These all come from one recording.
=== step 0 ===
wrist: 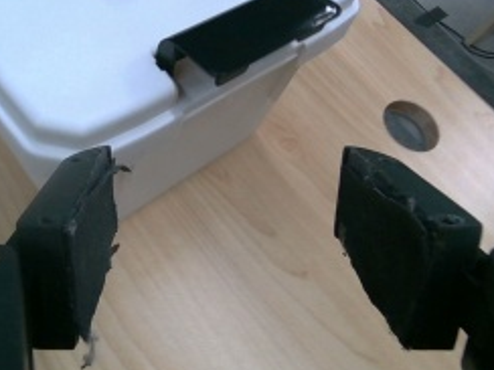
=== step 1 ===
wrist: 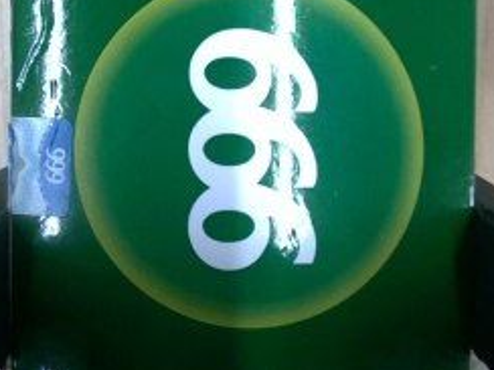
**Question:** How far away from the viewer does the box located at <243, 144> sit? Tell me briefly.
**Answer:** The box located at <243, 144> sits 7.3 cm from the camera.

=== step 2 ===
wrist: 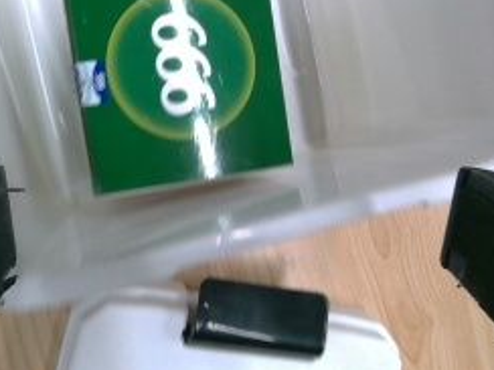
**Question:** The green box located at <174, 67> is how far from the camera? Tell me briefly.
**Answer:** The green box located at <174, 67> lies at roughly 16.2 cm from the camera.

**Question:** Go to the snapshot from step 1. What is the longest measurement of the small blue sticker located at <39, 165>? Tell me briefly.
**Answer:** The estimated length of the small blue sticker located at <39, 165> is 1.6 cm.

